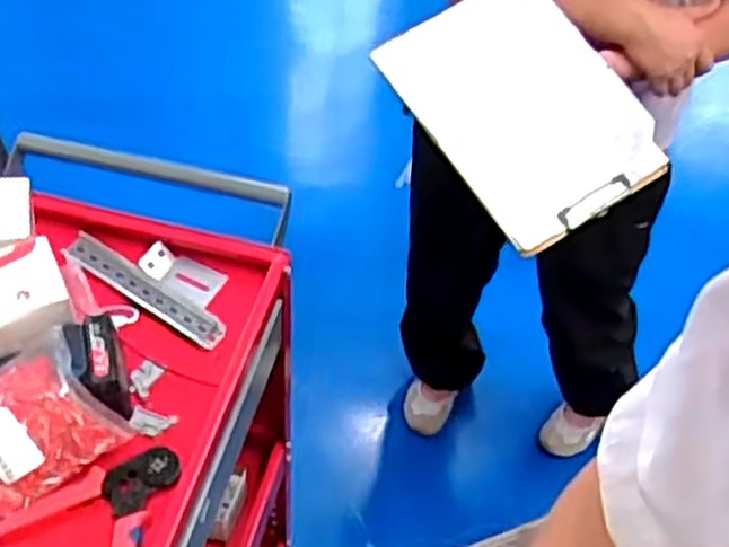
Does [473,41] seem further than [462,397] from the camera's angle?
No

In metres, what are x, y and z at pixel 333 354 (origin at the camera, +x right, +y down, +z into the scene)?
(-0.069, 0.180, 1.935)

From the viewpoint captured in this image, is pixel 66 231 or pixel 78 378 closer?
pixel 78 378

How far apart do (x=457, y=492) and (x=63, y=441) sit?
3.682 ft

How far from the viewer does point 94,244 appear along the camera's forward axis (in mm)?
975

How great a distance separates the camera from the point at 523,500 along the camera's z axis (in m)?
1.763

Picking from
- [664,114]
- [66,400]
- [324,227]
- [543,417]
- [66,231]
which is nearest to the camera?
[66,400]

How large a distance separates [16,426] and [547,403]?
1.270 metres

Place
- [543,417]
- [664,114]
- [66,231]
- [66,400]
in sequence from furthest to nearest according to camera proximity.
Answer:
[543,417]
[664,114]
[66,231]
[66,400]

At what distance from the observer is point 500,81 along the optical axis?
105.1 cm

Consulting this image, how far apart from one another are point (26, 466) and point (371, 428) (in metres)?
1.209

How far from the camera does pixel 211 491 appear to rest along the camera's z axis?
842 mm

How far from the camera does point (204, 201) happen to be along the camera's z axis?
107.7cm

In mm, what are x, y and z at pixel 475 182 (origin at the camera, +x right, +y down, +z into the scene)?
(124, -101, 1000)

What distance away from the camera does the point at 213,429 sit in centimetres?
84.5

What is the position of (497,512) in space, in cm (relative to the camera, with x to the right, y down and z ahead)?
(26.7, 48.1, 175.0)

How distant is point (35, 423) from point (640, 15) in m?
0.838

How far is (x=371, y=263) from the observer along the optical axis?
2.047 meters

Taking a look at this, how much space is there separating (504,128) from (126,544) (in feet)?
2.001

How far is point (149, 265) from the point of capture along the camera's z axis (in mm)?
969

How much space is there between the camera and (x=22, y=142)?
3.573 feet

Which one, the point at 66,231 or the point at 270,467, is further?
the point at 270,467

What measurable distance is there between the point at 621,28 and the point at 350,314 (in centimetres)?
104.2
